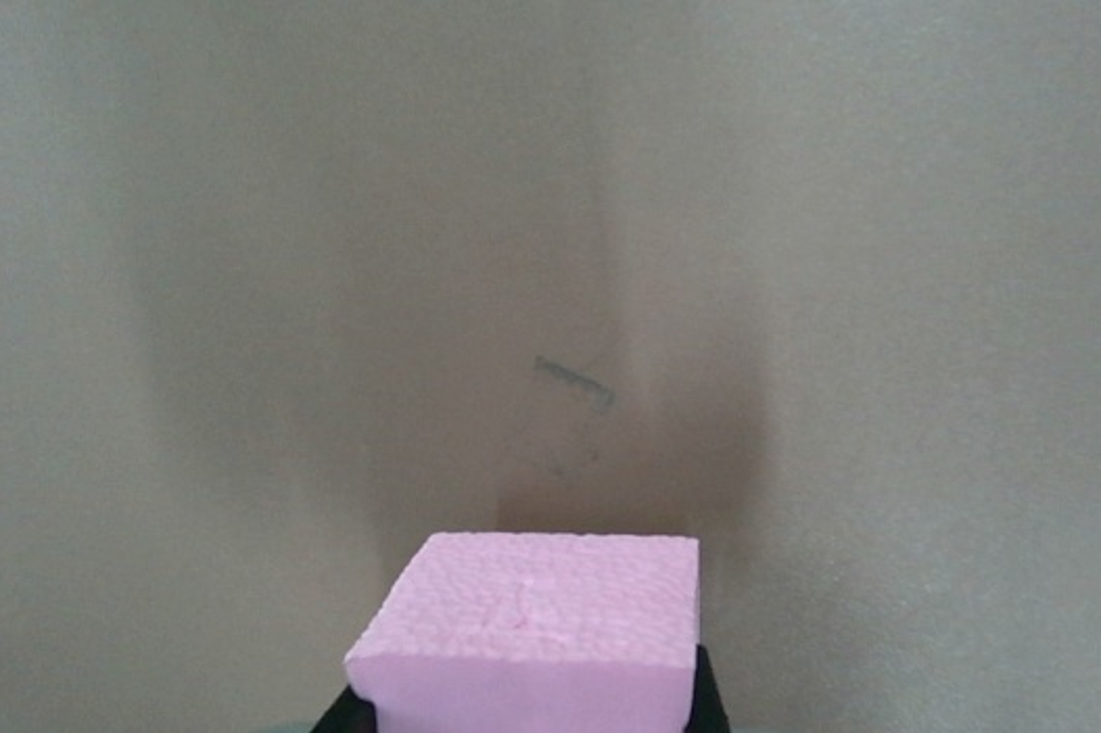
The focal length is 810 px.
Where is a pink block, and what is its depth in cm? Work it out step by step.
Position in the image: (525, 660)
Endpoints: (379, 718), (686, 718)
Size in pixels = 686 - 379 = 307 px
Physical size ≈ 5.1 cm
Depth = focal length * physical size / size in pixels = 810 * 5.1 / 307 = 13.5 cm
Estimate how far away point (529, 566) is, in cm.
16.3
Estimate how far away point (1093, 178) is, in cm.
16.6
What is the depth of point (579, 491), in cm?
18.8
